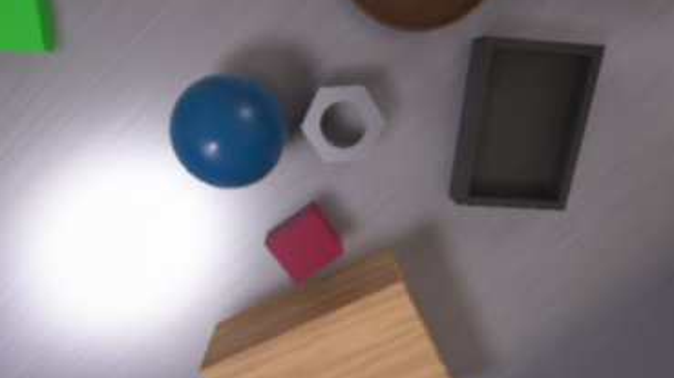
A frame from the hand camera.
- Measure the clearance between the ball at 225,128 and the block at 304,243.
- 3.2 cm
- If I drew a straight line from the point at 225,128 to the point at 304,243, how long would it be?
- 8.5 cm
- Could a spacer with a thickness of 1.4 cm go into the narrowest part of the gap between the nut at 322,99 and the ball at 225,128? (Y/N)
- N
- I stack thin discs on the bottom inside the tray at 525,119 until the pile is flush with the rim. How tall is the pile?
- 1.3 cm
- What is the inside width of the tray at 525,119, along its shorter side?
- 5.3 cm
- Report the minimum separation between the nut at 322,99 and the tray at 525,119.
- 4.6 cm
